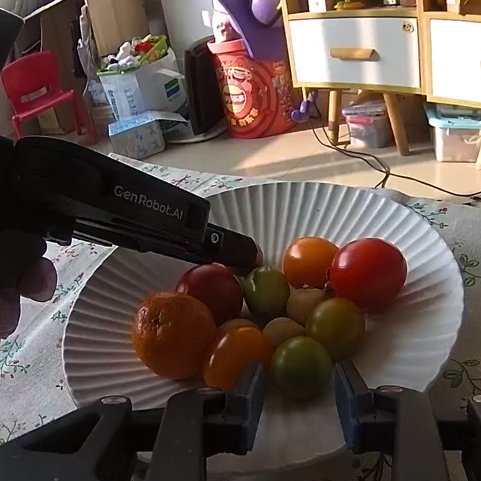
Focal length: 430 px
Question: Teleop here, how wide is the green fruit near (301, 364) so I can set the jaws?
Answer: It measures about 2.5 cm.

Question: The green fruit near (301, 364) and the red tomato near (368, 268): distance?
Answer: Estimated: 5.6 cm.

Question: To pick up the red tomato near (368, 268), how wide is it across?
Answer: 3.5 cm or so.

